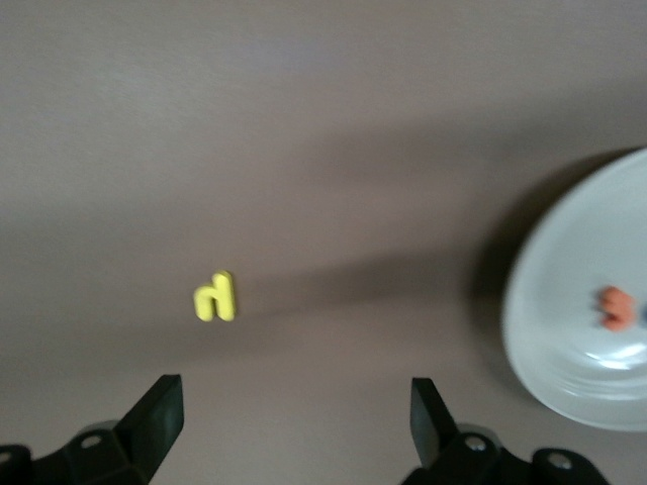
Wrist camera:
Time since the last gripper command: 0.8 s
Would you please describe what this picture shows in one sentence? Two black gripper fingers are held apart over a plain greyish surface with a small yellow letter-shaped piece on it, and a white dish holding a small orange object is partly visible at the right.
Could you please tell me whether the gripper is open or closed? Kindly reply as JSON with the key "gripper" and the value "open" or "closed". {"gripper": "open"}
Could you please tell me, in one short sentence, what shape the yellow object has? It is shaped like a lowercase letter h.
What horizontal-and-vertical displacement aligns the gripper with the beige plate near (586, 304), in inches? Right by 7.4 in, up by 0.3 in
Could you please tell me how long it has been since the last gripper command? 0.8 s
